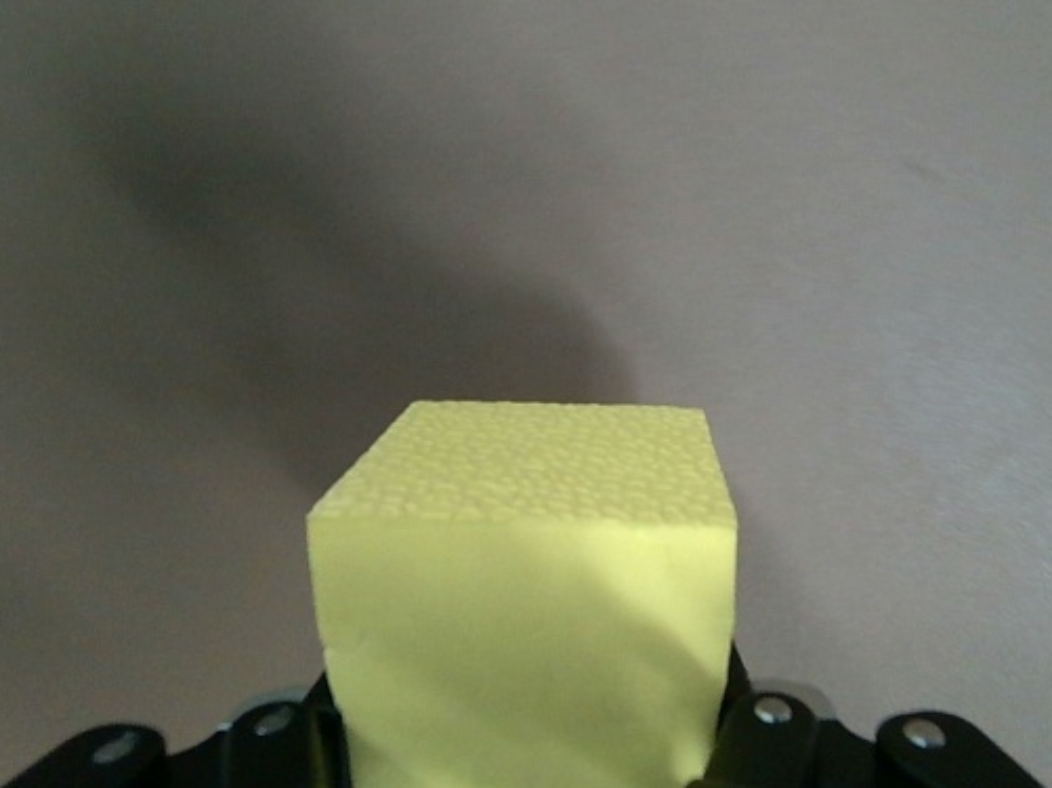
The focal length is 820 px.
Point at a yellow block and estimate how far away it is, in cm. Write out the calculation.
Position in the image: (521, 562)
Edges: (318, 620), (731, 620)
Size in the image = 731 - 318 = 413 px
True size: about 5.5 cm
Distance from the camera = focal length * true size / size in the image = 820 * 5.5 / 413 = 10.9 cm
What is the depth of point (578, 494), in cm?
11.2
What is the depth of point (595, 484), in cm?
11.6
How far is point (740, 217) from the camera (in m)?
0.210
